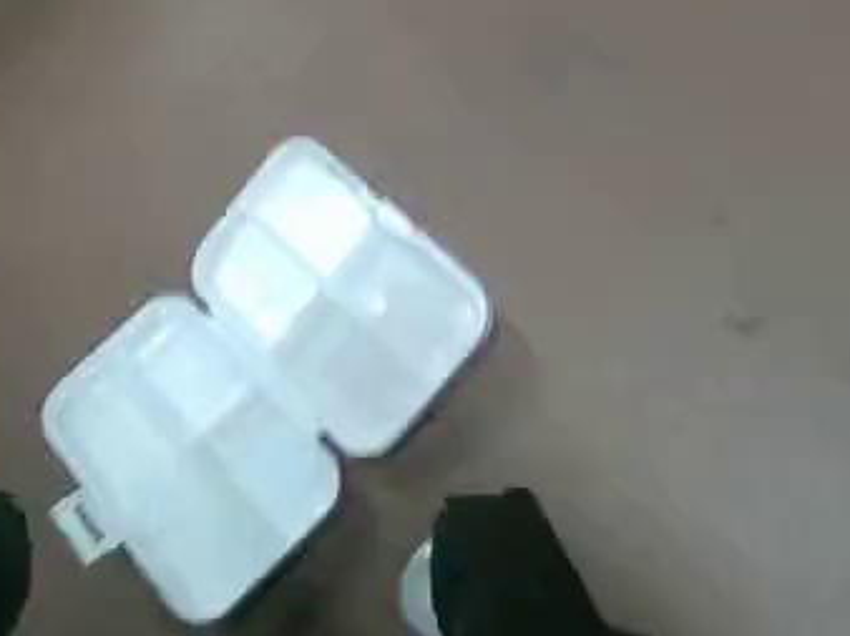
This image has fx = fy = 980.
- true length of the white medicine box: 162 mm
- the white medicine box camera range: 352 mm
